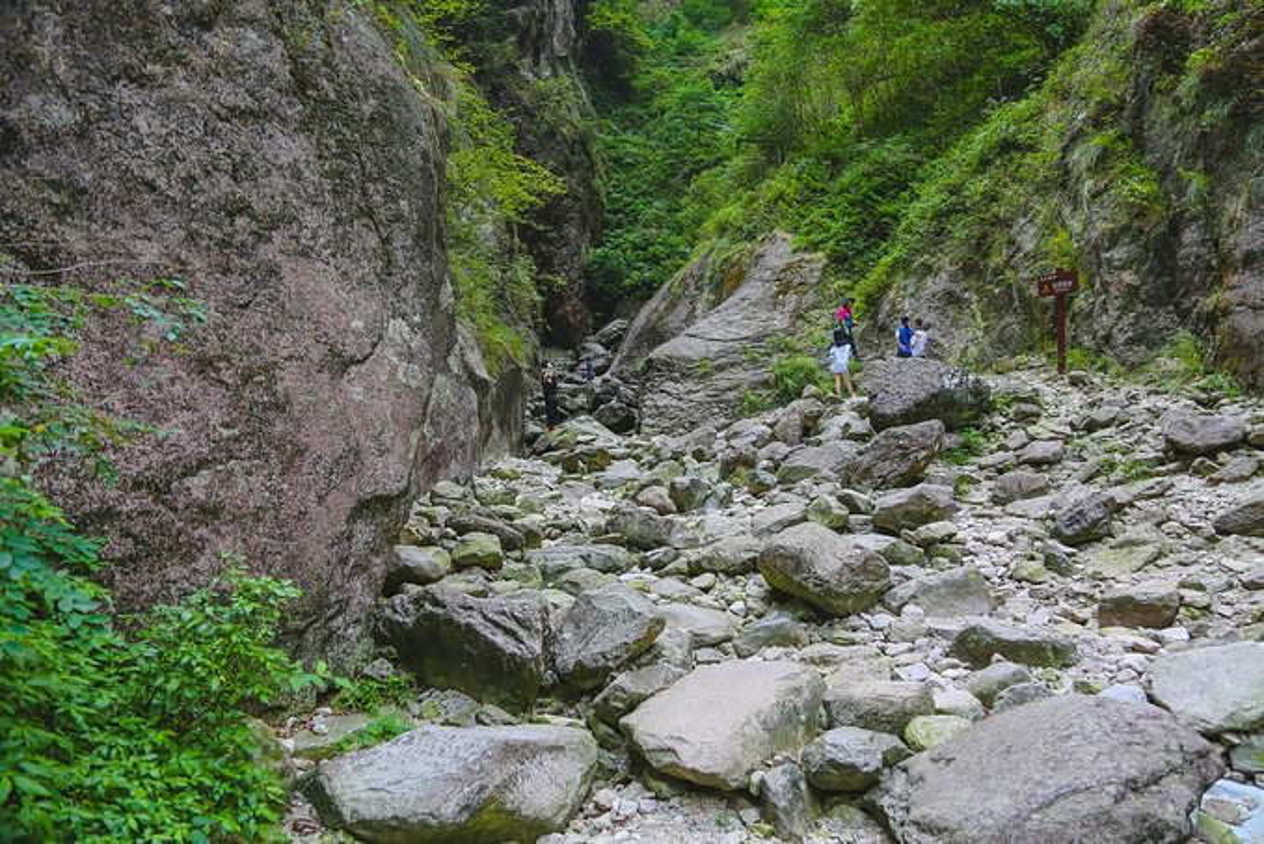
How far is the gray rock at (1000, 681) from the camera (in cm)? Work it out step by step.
Edge pixels: (975, 697), (1022, 665)
Actual size ≈ 34.7 cm
Size in the image = √((1022 - 975)² + (697 - 665)²) = 57 px
Focal length ≈ 730 px
Depth = focal length × actual size / size in the image = 730 × 34.7 / 57 = 444.4 cm
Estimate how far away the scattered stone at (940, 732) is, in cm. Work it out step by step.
Edge pixels: (909, 748), (968, 719)
Actual size ≈ 36.3 cm
Size in the image = √((968 - 909)² + (748 - 719)²) = 66 px
Depth = focal length × actual size / size in the image = 730 × 36.3 / 66 = 401.5 cm
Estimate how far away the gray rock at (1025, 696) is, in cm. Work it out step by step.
Edge pixels: (991, 710), (1051, 691)
Actual size ≈ 36.5 cm
Size in the image = √((1051 - 991)² + (710 - 691)²) = 63 px
Depth = focal length × actual size / size in the image = 730 × 36.5 / 63 = 422.9 cm
